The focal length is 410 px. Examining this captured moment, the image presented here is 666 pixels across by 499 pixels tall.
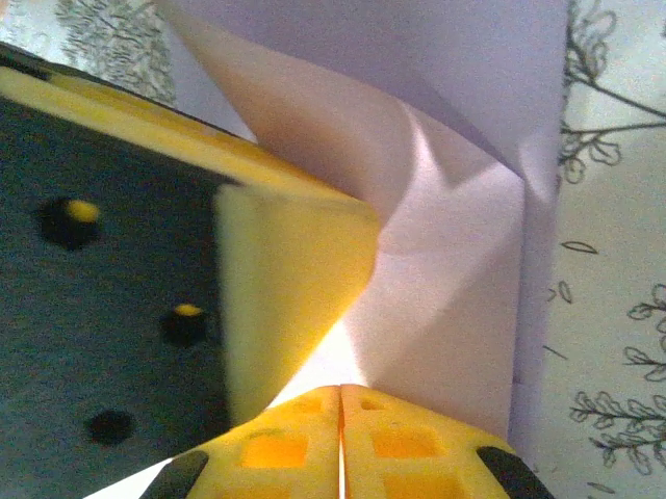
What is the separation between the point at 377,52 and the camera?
0.076 m

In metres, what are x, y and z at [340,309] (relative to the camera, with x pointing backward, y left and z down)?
(-0.073, -0.001, 0.011)

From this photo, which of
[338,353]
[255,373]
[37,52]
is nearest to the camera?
[255,373]

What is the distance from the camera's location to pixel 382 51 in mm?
76

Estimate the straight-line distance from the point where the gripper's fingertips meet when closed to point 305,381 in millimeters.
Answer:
21

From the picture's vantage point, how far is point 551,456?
7.6 centimetres

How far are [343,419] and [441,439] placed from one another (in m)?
0.017

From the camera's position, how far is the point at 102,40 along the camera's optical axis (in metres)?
0.129

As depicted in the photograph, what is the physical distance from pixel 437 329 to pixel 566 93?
0.158 feet

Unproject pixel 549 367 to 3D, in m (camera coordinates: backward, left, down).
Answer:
(-0.072, -0.038, 0.021)

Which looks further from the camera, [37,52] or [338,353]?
[37,52]

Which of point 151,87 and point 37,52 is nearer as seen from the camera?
point 151,87

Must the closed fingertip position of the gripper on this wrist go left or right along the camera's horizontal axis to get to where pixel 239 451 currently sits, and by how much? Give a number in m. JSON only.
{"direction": "left", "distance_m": 0.016}

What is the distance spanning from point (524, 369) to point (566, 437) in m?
0.014

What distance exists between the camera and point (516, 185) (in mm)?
68

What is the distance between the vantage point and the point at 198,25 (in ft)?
0.336

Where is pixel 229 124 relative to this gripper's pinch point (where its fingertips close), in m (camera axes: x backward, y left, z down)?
(-0.012, 0.029, -0.068)

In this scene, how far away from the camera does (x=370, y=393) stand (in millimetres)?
84

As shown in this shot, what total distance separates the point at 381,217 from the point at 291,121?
0.030 metres

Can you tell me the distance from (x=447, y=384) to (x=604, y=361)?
0.030 meters

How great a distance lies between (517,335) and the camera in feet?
0.244

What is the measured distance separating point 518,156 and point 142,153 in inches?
2.22

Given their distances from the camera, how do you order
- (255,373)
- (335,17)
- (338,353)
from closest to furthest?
(255,373), (335,17), (338,353)

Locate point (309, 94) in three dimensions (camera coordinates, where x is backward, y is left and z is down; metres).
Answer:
(-0.087, 0.006, -0.033)

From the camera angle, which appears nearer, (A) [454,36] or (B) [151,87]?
(A) [454,36]

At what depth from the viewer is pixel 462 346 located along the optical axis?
0.081 metres

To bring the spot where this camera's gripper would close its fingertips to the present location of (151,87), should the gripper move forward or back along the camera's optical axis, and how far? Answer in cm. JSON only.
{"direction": "forward", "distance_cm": 2.7}
